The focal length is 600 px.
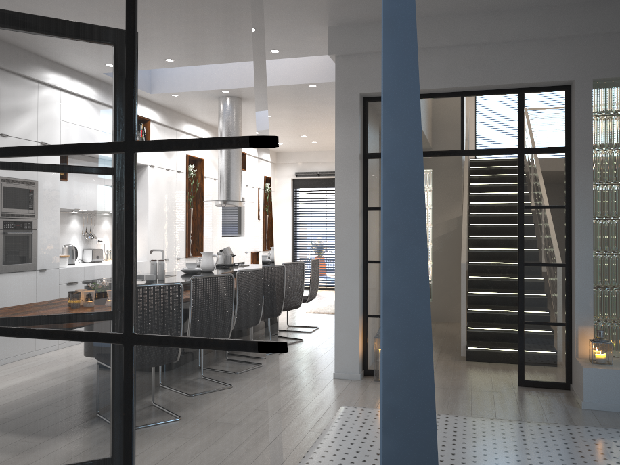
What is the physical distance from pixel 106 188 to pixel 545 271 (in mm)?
4663

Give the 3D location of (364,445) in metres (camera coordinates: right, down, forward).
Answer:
(0.35, 1.36, 3.87)

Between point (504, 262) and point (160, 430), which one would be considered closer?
point (160, 430)

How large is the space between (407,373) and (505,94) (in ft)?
15.0

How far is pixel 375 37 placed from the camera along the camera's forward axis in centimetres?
557

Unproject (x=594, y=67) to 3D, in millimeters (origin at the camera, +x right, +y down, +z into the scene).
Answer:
(2422, -1406, 5134)

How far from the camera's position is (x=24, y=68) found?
1687 mm

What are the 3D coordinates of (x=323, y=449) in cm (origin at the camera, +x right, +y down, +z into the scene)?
(9, 136, 378)

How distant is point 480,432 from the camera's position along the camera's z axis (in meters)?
4.14

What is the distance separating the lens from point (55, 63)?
1.66 meters

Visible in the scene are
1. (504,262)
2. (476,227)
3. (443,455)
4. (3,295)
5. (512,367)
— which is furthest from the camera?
(476,227)

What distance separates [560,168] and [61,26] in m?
4.74

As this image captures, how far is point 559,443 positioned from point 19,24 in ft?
12.7

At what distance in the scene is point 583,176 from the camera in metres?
5.16

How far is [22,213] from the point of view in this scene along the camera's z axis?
5.53 feet

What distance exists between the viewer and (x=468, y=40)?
536 cm

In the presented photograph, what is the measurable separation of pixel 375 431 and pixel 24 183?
314 cm

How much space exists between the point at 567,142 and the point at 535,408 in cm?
232

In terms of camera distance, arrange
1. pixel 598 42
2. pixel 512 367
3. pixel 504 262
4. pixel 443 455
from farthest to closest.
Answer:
1. pixel 504 262
2. pixel 512 367
3. pixel 598 42
4. pixel 443 455

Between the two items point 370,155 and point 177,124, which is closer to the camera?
point 177,124

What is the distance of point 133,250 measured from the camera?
1588mm

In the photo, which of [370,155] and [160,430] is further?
[370,155]

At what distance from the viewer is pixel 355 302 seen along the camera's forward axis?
5.68 m
